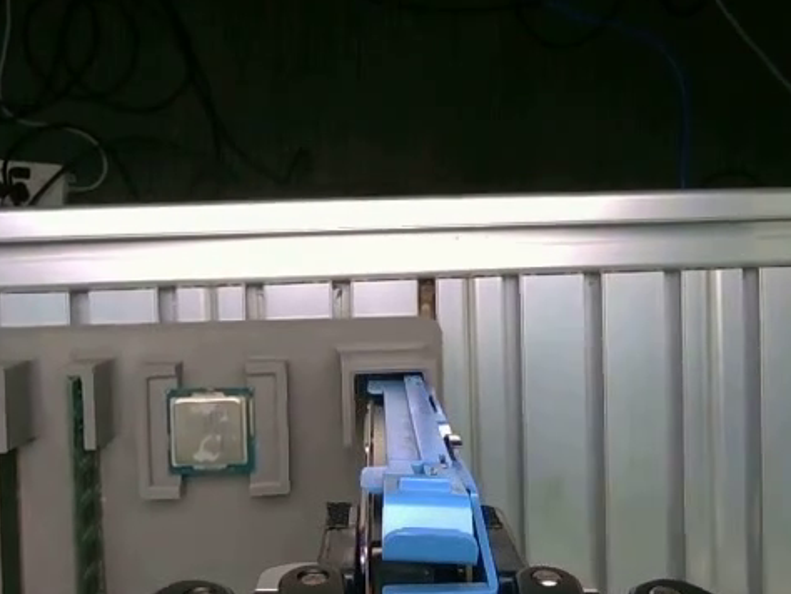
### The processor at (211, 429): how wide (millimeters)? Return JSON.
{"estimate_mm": 37}

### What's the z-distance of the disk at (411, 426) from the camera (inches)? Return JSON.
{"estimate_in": 8}

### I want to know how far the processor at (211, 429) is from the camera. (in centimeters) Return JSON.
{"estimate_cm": 28}

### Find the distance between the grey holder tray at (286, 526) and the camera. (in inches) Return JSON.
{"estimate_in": 12}

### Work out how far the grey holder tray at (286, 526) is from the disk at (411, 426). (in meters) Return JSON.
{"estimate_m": 0.14}

